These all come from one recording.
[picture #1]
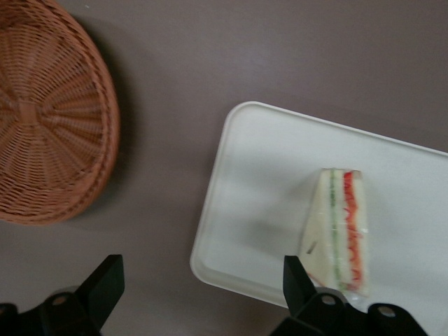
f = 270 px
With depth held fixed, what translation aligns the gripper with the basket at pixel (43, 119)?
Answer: Left 24 centimetres / up 9 centimetres
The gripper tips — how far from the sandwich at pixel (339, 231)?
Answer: 19 centimetres
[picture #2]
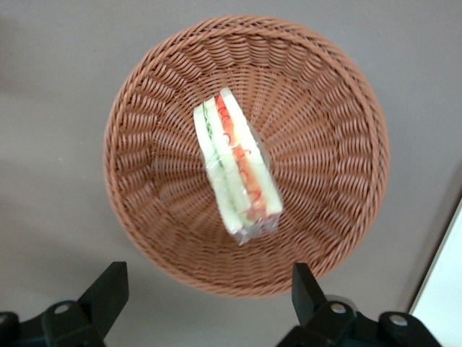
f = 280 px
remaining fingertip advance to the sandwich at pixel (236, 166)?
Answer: 9 centimetres
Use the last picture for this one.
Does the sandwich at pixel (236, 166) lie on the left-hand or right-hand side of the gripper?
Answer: Right
